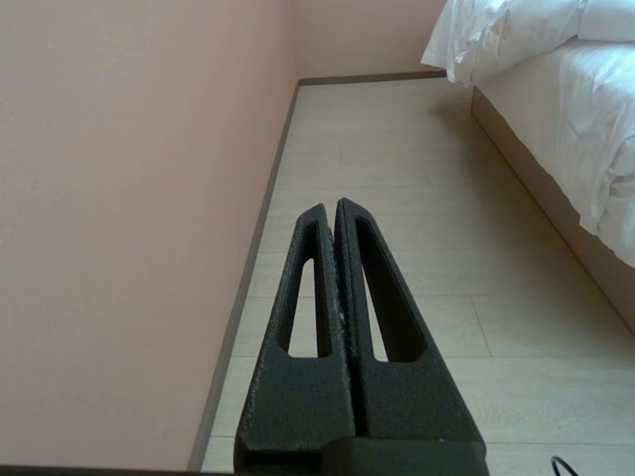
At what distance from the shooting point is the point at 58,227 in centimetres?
44.4

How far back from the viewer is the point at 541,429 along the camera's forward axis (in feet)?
2.768

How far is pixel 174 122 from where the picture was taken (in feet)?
2.498

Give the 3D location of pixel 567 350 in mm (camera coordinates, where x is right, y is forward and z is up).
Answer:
(523, 992, -237)

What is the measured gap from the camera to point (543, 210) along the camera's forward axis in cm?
148.1

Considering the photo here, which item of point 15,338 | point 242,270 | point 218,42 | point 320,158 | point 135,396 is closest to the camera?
point 15,338

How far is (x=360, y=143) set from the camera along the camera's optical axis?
2067mm

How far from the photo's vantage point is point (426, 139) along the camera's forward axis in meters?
2.053

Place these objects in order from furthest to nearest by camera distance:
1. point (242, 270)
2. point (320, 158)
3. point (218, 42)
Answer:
point (320, 158)
point (242, 270)
point (218, 42)

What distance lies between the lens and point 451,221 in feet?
4.807

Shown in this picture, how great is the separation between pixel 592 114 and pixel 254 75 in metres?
0.977

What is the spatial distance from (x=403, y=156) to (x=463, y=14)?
552 mm

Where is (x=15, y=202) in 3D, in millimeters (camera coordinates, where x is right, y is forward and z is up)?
(-261, 385, 30)

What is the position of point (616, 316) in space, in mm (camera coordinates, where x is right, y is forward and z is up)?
(671, 1068, -178)

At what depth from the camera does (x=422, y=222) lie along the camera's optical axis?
1.474 m

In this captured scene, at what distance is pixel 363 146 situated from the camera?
6.670 feet

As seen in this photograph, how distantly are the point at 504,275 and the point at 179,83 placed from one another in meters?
0.923

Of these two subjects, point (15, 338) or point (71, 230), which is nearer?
point (15, 338)

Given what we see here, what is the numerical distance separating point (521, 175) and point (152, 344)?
4.664 ft

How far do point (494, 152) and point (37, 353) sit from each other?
1.819 m

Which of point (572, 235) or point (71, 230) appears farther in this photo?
point (572, 235)

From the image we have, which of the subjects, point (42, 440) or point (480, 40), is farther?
point (480, 40)

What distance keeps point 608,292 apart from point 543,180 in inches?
18.06
